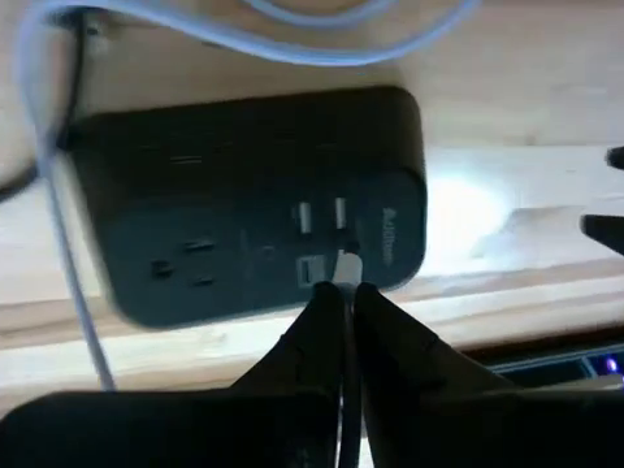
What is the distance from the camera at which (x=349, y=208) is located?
0.148m

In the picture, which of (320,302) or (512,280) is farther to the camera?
(512,280)

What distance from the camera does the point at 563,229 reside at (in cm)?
27.8

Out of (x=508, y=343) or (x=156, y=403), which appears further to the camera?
(x=508, y=343)

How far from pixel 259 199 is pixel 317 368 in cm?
8.7

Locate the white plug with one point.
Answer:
(346,271)

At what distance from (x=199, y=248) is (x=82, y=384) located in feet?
0.748

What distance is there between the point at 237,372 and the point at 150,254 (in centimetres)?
22.5

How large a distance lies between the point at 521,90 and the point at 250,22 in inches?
4.77

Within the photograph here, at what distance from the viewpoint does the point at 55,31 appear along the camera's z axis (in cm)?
13.0

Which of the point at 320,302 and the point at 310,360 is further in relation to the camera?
the point at 320,302

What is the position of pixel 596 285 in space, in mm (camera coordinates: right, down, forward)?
(242, 44, 356)

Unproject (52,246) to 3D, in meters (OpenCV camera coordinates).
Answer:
(-0.122, 0.006, 0.197)

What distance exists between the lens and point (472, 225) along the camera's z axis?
253 mm

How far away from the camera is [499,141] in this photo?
205 millimetres

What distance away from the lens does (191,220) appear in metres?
0.140

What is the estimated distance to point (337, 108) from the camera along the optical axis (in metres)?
0.158

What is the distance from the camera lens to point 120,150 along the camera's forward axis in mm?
143
